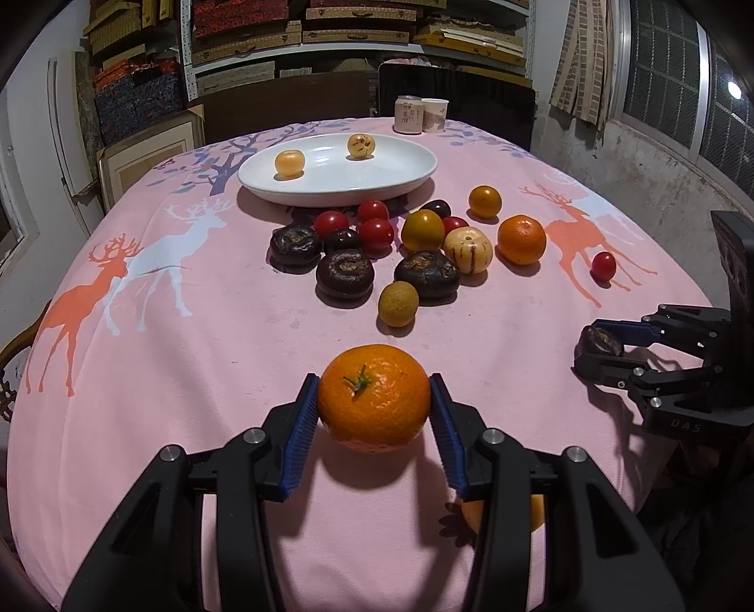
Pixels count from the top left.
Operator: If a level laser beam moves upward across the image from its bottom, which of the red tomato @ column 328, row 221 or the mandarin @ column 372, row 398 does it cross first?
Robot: the mandarin
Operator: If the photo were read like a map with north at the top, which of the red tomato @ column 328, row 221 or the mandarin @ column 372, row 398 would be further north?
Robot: the red tomato
